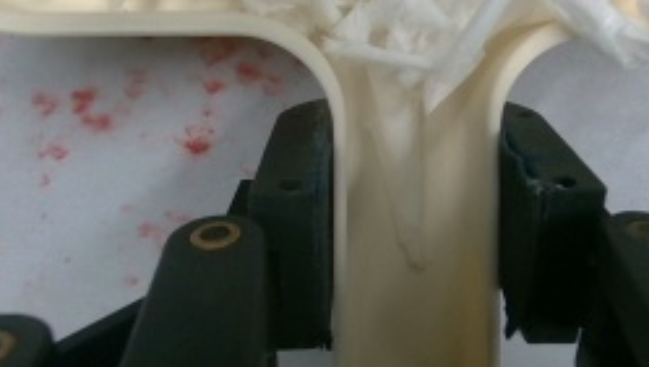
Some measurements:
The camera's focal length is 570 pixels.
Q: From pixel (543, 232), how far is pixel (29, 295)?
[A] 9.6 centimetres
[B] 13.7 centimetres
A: A
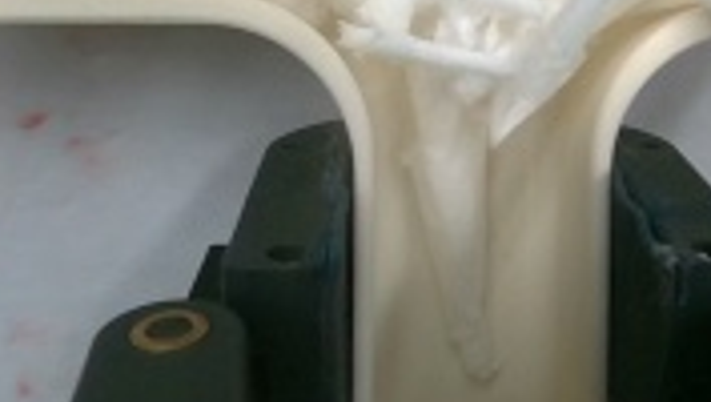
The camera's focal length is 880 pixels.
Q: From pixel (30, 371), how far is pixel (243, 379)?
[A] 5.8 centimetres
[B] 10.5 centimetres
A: A
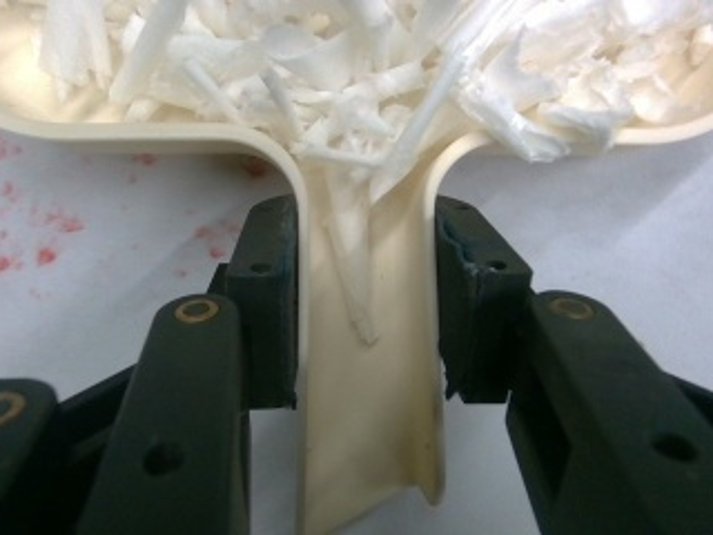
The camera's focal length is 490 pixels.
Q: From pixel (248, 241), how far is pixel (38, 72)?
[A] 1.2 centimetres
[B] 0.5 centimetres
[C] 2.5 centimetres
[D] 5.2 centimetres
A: D
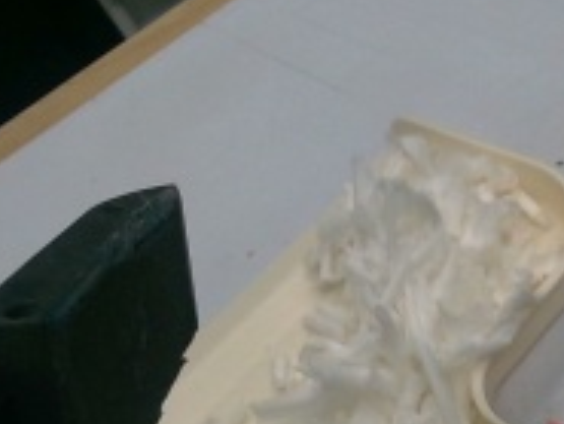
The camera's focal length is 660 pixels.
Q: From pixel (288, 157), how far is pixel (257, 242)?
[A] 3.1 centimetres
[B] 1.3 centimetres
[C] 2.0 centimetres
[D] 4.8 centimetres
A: D
